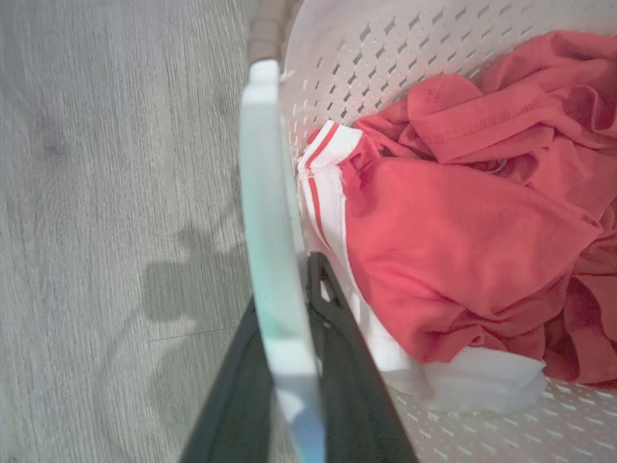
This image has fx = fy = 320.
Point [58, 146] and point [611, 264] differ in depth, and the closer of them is point [611, 264].
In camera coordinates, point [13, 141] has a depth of 24 centimeters.
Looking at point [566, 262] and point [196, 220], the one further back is point [196, 220].
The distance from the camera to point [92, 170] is 25 centimeters.
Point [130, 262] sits 25 centimeters from the camera.
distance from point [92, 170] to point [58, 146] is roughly 3 centimeters
